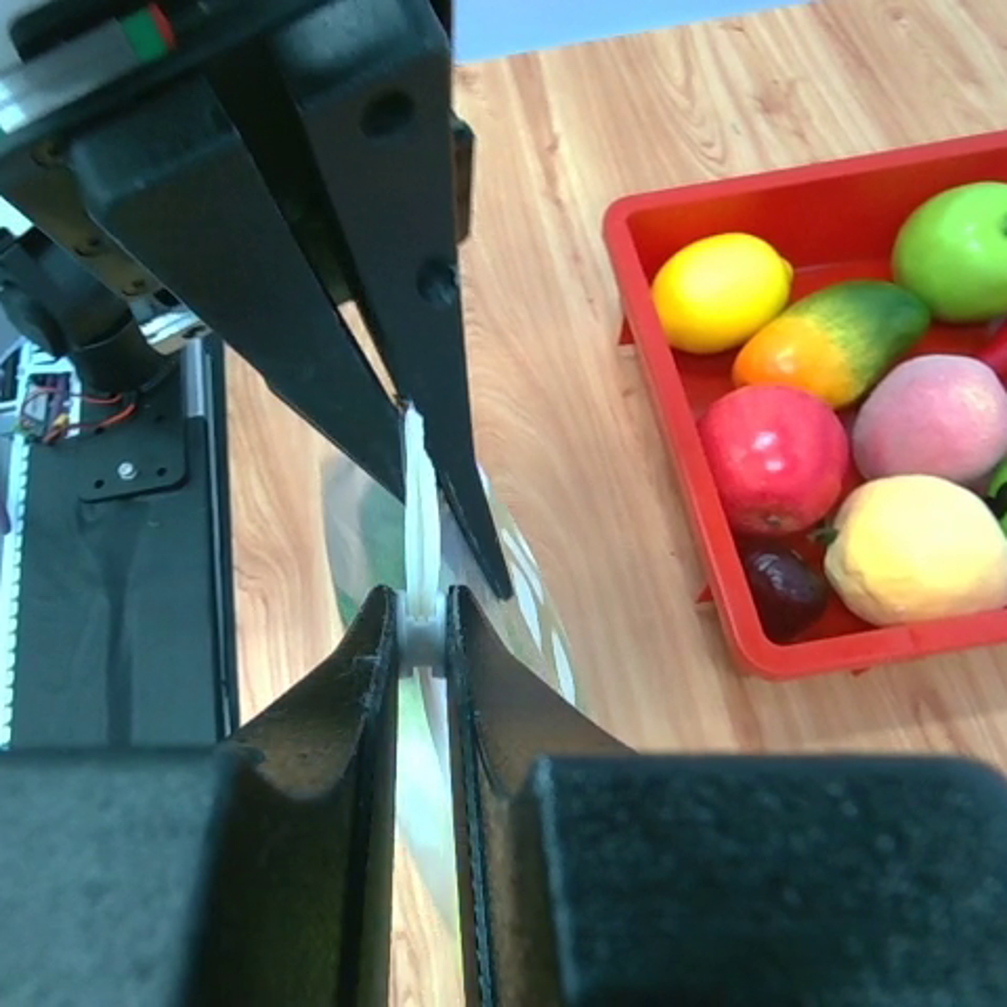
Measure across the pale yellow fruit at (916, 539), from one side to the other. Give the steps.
Real size ≈ 6.8 cm
Edges: (907, 476), (928, 617)
Apparent size = √((928 − 907)² + (617 − 476)²) = 143 px
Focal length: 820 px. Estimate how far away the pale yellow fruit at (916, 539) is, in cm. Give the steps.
Distance = focal length × real size / apparent size = 820 × 6.8 / 143 = 39.0 cm
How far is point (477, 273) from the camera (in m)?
0.568
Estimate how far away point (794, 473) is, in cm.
40.1
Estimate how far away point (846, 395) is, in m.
0.450
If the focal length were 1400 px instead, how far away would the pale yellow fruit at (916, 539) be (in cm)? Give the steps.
Distance = focal length × real size / apparent size = 1400 × 6.8 / 143 = 66.6 cm
